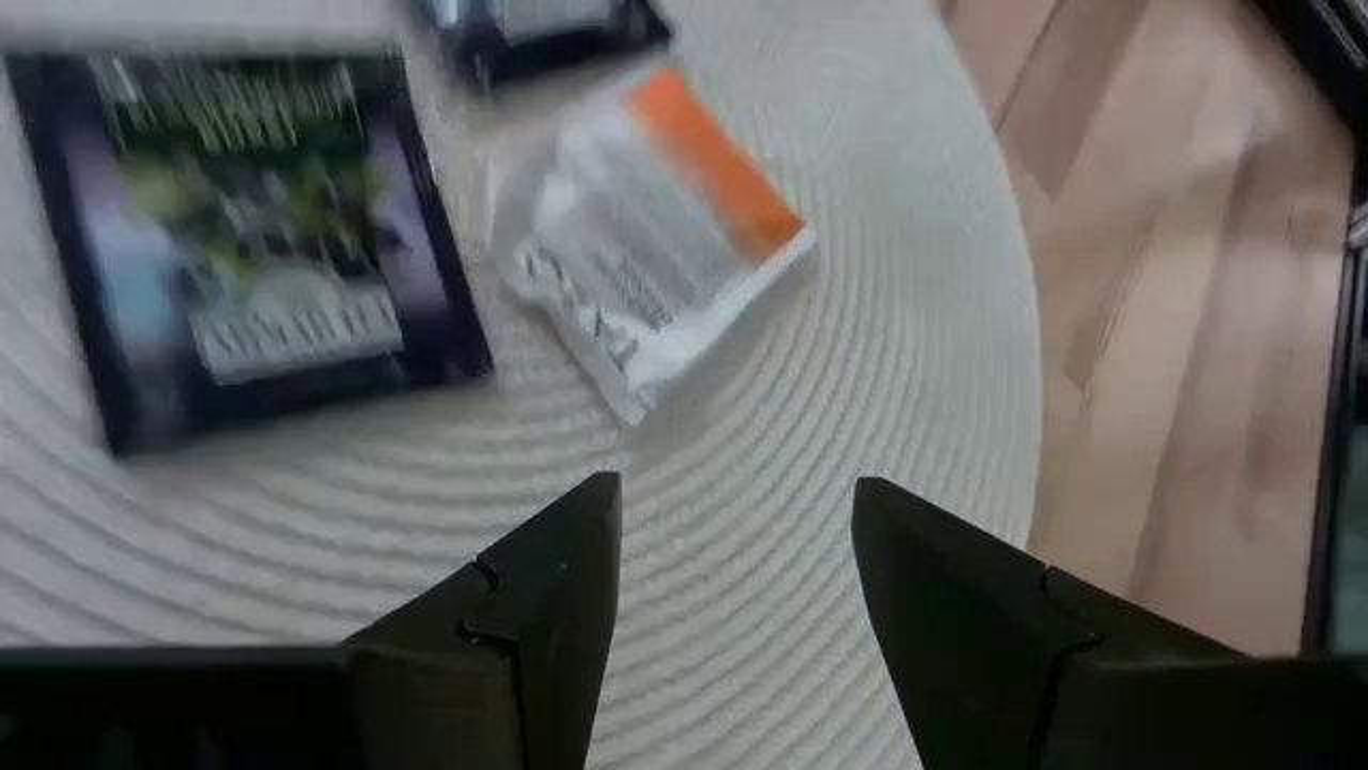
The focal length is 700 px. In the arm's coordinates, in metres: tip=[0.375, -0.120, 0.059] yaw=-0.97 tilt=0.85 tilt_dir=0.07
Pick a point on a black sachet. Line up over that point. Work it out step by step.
Black sachet: at (246, 238)
Spot straight below the gripper: (622, 549)
Error right in the picture ≈ -0.080 m
Error up in the picture ≈ 0.053 m
Picture right, in the arm's axes = (cos(yaw), sin(yaw)) = (cos(-0.97), sin(-0.97)) = (0.565, -0.825)
Picture up, in the arm's axes = (-sin(yaw), cos(yaw)) = (0.825, 0.565)
Move = error right * picture right + error up * picture up = -0.080 * (0.565, -0.825) + 0.053 * (0.825, 0.565) = (-0.001, 0.096) m
Target = tip + move = (0.375, -0.120) + (-0.001, 0.096) = (0.374, -0.024) m
Distance to move = sqrt((-0.001)^2 + 0.096^2) = 0.096 m
Lined up before the move (within 0.02 m)? 0.096 >= 0.02, so no
